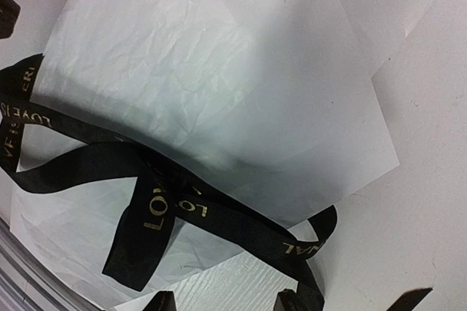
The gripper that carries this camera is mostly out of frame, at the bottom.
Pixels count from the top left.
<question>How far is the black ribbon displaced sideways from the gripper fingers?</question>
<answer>About 1.2 inches left, I think.</answer>
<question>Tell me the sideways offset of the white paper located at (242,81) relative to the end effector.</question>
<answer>0.3 inches right.</answer>
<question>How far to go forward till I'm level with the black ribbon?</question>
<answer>2.1 inches ahead.</answer>
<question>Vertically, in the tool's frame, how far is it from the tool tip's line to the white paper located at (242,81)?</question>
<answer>The white paper located at (242,81) is 2.7 inches up.</answer>
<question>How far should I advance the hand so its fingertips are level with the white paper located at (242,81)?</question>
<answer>I'd say 3.5 inches.</answer>
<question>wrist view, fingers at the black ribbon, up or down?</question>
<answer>Looks like up.</answer>
